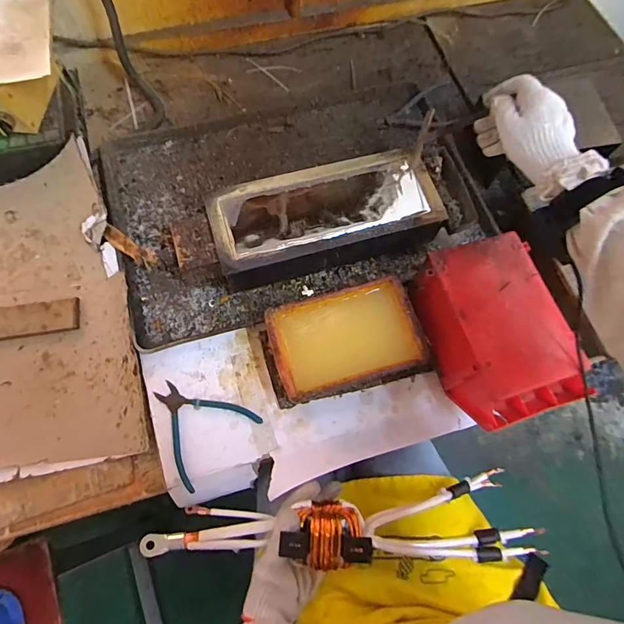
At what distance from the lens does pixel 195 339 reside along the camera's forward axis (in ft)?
1.995

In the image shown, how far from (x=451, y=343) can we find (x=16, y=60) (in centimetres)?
75.9

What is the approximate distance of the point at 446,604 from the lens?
0.497 m

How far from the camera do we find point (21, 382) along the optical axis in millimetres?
608

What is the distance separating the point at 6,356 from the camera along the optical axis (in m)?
0.615

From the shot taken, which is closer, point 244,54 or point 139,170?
point 139,170

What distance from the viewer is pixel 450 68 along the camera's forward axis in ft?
2.861

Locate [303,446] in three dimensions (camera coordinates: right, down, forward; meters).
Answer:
(-0.012, 0.185, 0.559)

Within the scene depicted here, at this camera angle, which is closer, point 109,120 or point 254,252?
point 254,252

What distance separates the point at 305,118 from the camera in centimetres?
75.9

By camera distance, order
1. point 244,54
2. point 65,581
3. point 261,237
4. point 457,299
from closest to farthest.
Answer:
point 457,299, point 261,237, point 244,54, point 65,581

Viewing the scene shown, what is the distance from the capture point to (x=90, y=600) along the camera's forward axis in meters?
1.068

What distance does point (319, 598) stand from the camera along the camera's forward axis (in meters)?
0.498

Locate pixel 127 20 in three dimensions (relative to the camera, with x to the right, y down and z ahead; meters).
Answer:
(-0.351, -0.554, 0.772)

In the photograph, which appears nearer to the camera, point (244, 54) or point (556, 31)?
point (244, 54)

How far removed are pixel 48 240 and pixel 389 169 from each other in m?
0.575

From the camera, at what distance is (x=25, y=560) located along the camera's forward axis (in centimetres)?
59.5

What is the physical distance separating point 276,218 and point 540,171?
33.5cm

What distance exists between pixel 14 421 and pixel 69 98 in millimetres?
586

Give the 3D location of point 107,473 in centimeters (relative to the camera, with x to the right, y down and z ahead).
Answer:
(-28.7, 22.6, 56.9)

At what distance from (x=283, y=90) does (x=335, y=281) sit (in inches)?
17.52

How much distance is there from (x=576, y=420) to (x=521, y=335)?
3.844 feet

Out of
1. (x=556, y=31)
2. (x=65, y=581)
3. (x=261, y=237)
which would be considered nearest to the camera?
(x=261, y=237)
